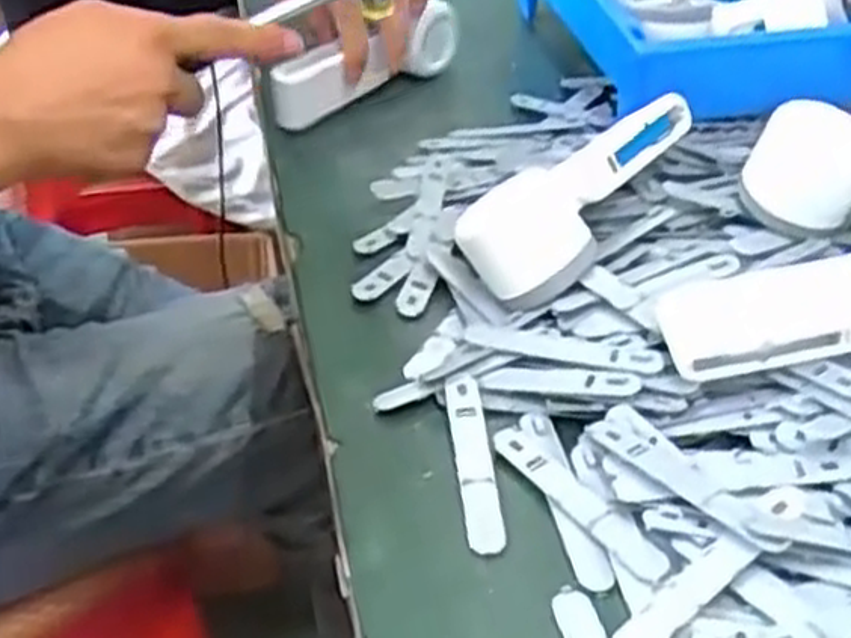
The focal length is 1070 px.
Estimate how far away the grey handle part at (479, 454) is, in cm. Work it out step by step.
Edge pixels: (460, 376), (489, 556)
Actual size ≈ 7.8 cm
Size in pixels = √((489 − 460)² + (556 − 376)²) = 182 px
Depth = focal length × actual size / size in pixels = 1070 × 7.8 / 182 = 45.9 cm
